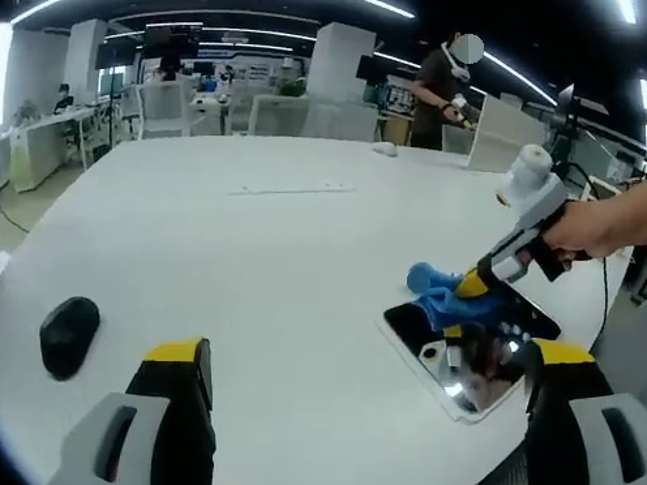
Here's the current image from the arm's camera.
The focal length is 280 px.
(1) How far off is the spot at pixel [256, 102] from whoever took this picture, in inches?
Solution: Roughly 60.4 in.
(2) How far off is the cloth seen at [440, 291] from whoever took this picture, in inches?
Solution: Roughly 12.4 in.
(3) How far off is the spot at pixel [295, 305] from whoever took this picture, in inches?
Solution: Roughly 12.7 in.
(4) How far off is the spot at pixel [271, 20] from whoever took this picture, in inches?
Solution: Roughly 166.8 in.
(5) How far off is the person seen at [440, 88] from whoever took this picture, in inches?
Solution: Roughly 59.2 in.
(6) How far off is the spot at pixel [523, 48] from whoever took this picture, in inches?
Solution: Roughly 119.2 in.
